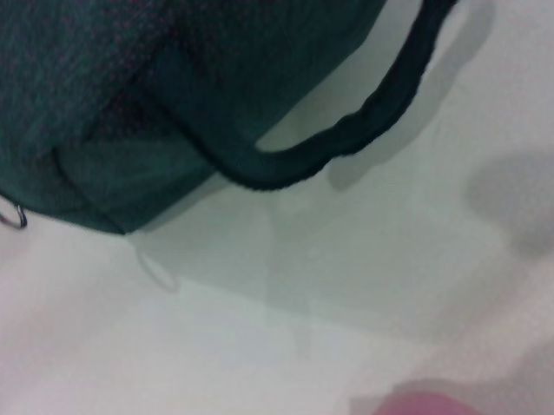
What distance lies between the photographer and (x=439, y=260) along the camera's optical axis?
0.275 meters

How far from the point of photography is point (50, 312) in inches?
11.81

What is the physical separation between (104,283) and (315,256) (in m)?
0.120

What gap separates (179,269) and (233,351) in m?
0.054

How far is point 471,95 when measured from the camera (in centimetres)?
29.6

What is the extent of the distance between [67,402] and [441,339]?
0.652 feet

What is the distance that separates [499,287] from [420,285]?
3.9cm

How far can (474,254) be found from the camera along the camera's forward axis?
0.273 metres

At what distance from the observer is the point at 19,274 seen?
1.016 feet

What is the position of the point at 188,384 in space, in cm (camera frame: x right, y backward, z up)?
(-4.6, -27.7, -9.2)

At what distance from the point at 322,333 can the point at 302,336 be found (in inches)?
0.41

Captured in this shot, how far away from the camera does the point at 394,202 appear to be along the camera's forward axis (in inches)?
11.28

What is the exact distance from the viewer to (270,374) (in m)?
0.272

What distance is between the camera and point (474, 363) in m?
0.259

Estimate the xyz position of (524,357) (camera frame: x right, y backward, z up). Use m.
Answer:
(0.120, -0.257, -0.073)

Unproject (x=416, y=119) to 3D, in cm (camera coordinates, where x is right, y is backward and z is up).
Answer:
(7.9, -29.7, 5.0)

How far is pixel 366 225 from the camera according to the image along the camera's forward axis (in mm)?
285

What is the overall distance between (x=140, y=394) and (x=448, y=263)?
0.175m
